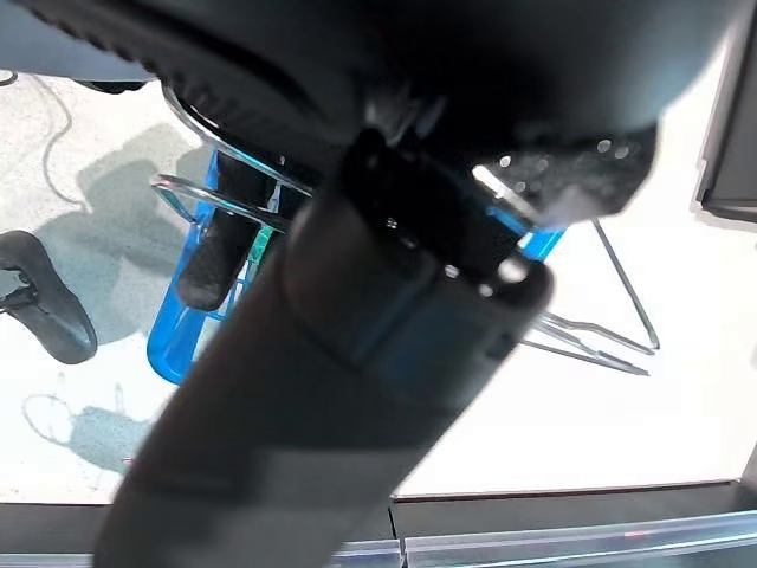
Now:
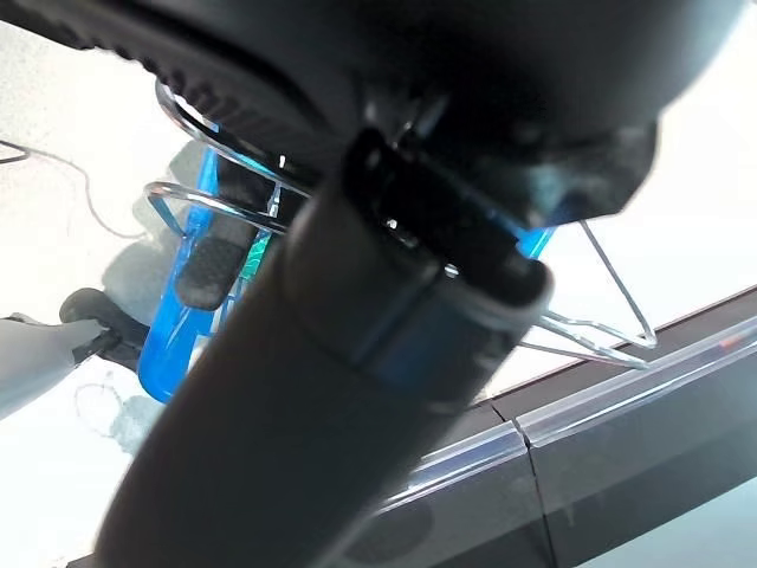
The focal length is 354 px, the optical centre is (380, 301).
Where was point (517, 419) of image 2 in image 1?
[405, 540]
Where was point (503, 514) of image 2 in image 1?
out of view
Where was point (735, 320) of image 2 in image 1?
[638, 516]
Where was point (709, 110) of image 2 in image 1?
[685, 321]
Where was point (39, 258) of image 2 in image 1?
out of view
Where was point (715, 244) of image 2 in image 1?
[646, 437]
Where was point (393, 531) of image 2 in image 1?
out of view
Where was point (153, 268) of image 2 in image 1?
[107, 242]
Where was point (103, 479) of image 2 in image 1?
out of view
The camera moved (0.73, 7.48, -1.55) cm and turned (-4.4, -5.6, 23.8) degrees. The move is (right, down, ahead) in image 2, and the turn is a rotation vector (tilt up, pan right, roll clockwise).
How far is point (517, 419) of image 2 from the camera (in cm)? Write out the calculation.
Match in image 1: (405, 540)
Lens distortion: small
Corrected for the turn = (405, 540) rotated by (4.4, 5.6, -23.8) degrees = (525, 472)
Shift in y = 472 − 419 = 53 px
Pixels from centre = 472 − 301 = 171 px
Depth = (focal length × move down − pixels from centre × move ahead) / shift = (354 × 7.48 − 171 × (-1.55)) / 53 = (2647.92 − (-265.05)) / 53 = 2912.97 / 53 = 55.0 cm
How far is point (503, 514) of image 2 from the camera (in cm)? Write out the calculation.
Match in image 1: out of view, so can't triangulate
Depth by eye ≈ 55.1 cm
